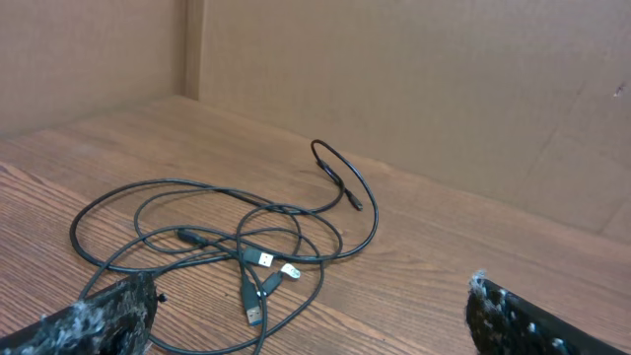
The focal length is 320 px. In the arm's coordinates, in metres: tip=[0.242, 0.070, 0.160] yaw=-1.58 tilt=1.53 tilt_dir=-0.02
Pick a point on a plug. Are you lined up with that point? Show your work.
Plug: pixel (262, 258)
Where the gripper would land if lowered straight down: below the image
Gap right in the image ≈ -0.021 m
Gap up in the image ≈ 0.184 m
Image right, in the arm's axes = (cos(yaw), sin(yaw)) = (cos(-1.58), sin(-1.58)) = (-0.009, -1.000)
Image up, in the arm's axes = (-sin(yaw), cos(yaw)) = (1.000, -0.009)
Move = gap right · image right + gap up · image up = -0.021 · (-0.009, -1.000) + 0.184 · (1.000, -0.009) = (0.184, 0.019) m
Goal = tip + move = (0.242, 0.070) + (0.184, 0.019) = (0.426, 0.089) m
Distance to move = √(0.184² + 0.019²) = 0.185 m
Lined up (within 0.02 m)? 0.185 ≥ 0.02, so no
